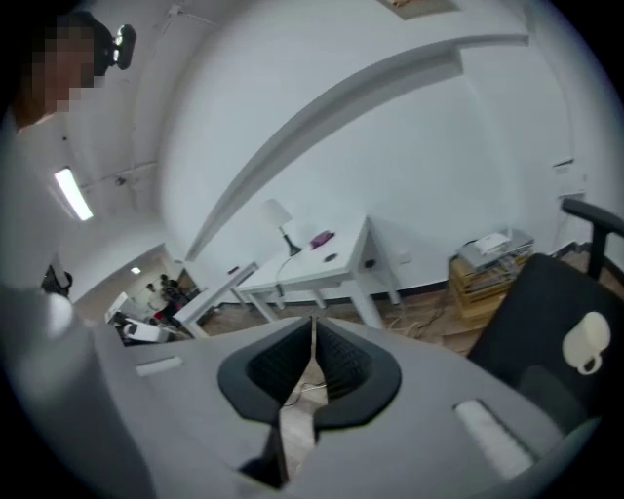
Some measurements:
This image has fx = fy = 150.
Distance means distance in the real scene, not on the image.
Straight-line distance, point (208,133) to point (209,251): 1.816 meters.
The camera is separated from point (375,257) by 0.974 meters.
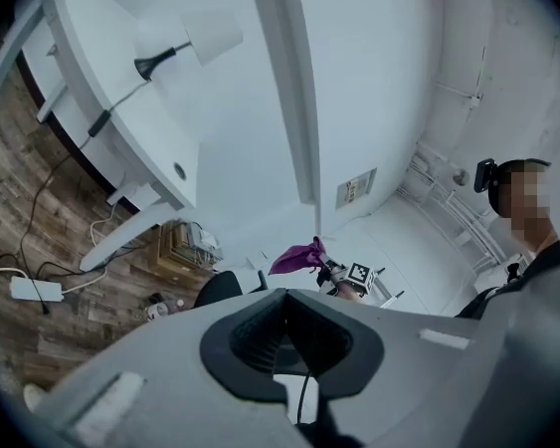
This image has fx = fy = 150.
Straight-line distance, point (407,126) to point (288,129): 1.318 meters.
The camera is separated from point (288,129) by 0.895 meters.
